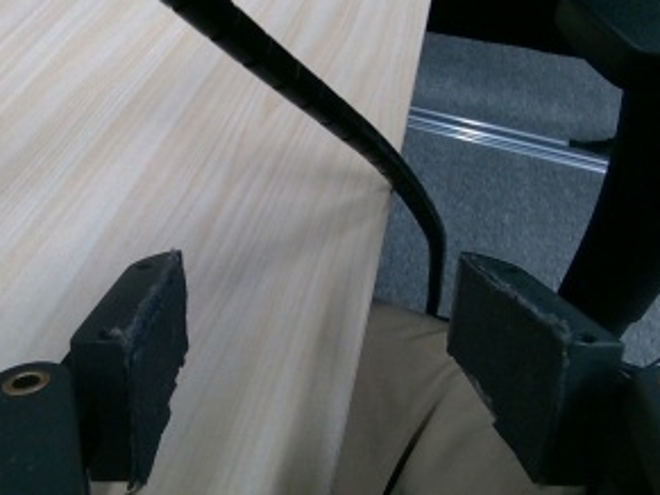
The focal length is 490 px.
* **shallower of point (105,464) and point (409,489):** Point (105,464).
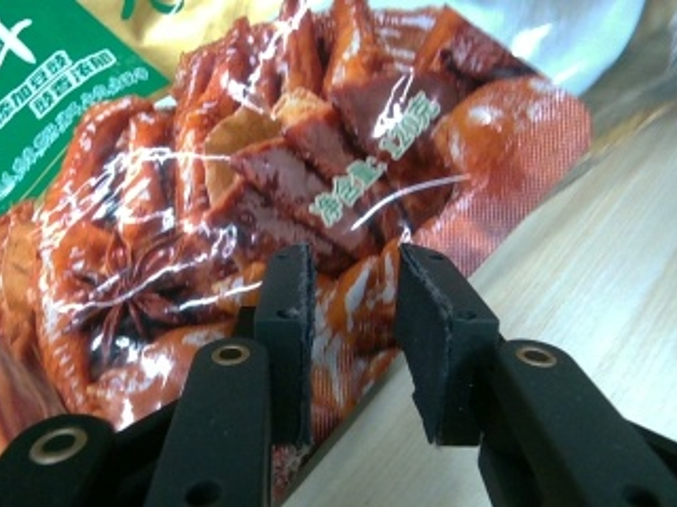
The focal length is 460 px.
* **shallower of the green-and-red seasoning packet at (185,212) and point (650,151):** The green-and-red seasoning packet at (185,212).
